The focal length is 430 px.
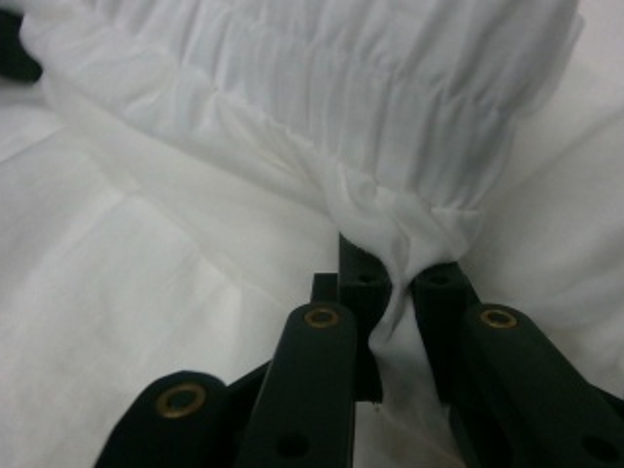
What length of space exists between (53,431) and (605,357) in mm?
145

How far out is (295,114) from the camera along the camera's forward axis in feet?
0.385

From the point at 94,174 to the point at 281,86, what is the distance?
9.7 centimetres

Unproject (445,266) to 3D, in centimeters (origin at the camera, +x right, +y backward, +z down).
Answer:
(2.7, -8.3, 0.6)

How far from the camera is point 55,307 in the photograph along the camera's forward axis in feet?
0.462

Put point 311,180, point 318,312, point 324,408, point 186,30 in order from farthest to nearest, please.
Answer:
point 186,30, point 311,180, point 318,312, point 324,408

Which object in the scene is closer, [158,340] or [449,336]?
[449,336]

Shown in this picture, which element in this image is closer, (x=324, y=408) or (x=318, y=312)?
(x=324, y=408)

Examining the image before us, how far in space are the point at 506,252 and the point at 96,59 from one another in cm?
17.2

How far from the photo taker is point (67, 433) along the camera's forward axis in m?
0.116

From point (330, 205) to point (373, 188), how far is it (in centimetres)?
1.3

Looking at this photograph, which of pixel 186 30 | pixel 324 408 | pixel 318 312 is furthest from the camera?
pixel 186 30

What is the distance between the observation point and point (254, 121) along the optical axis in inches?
5.19

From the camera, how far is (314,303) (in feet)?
0.252

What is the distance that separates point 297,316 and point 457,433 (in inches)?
1.38

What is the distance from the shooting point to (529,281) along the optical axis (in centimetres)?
11.4

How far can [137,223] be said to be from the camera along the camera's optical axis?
161 millimetres

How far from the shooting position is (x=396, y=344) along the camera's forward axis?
0.079 m

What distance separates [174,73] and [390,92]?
0.102 meters

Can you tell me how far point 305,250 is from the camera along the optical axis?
124 mm

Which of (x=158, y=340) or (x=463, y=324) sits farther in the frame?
(x=158, y=340)

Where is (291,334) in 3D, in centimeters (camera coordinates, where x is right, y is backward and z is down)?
(-0.3, -6.9, 1.6)

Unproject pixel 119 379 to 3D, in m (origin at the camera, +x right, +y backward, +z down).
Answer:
(-0.054, -0.124, 0.041)
